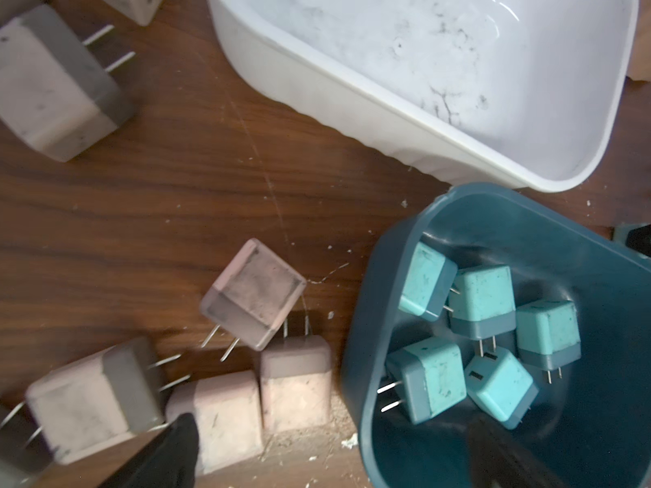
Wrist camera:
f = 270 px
In which direction and by how much should the end effector translate sideways to align with the white tub @ (x=538, y=148)? Tell me briefly. 5.8 in to the right, roughly.
Relative move from jaws to the dark teal plastic tub @ (x=590, y=428)? Reply in plain English. 8.4 in to the right, 5.0 in down and 3.1 in forward in the hand's frame.
Along the gripper frame's vertical axis, how far is the white tub @ (x=538, y=148) from where the gripper points? Tell me briefly. Target offset 2.6 in up.
Does the TCP fall short of the white tub @ (x=538, y=148) after 3 in along its heading? Reply YES or NO. YES
